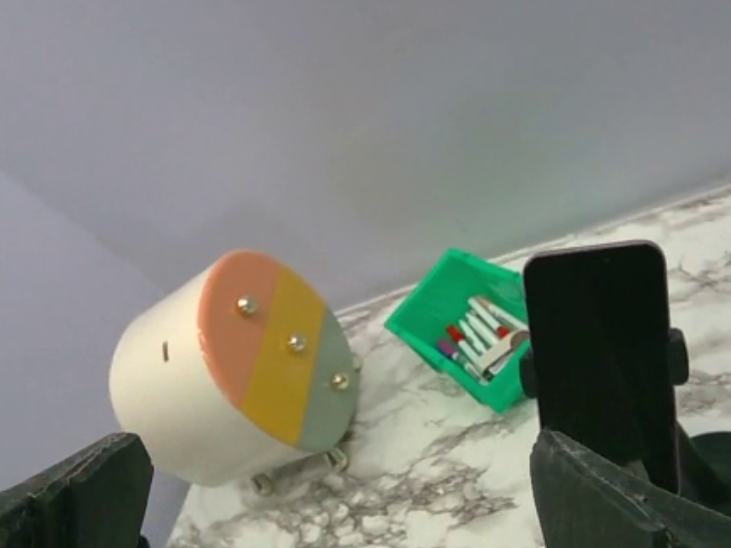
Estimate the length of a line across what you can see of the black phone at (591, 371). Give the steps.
Real size ≈ 6.8 cm
Edge pixels: (534, 376), (669, 366)
Apparent size = √((669 - 534)² + (376 - 366)²) = 135 px
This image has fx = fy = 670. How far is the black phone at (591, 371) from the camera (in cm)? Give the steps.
Depth = focal length × real size / apparent size = 670 × 6.8 / 135 = 33.7 cm
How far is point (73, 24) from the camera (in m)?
0.708
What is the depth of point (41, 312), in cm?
92.4
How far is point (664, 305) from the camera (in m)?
0.331
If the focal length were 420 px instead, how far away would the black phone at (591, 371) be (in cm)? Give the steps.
Depth = focal length × real size / apparent size = 420 × 6.8 / 135 = 21.2 cm
